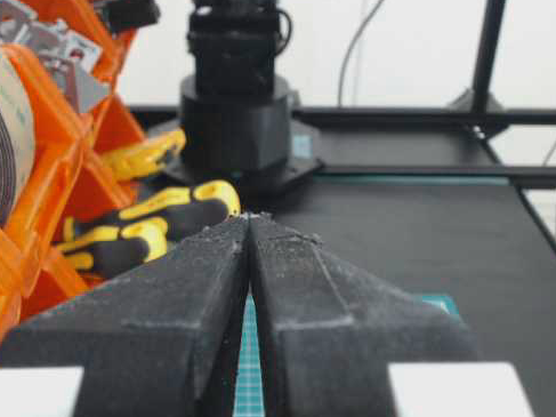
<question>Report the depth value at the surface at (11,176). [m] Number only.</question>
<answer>0.243</answer>
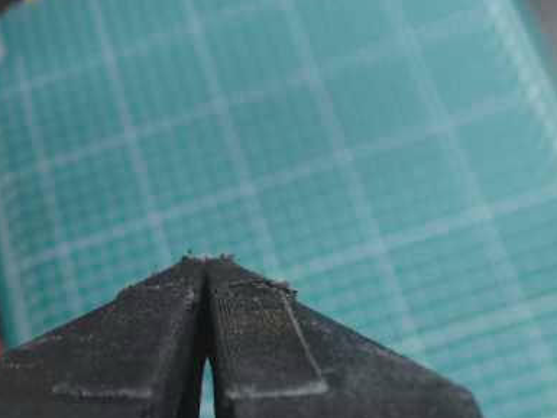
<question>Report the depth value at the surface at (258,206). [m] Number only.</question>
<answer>0.448</answer>
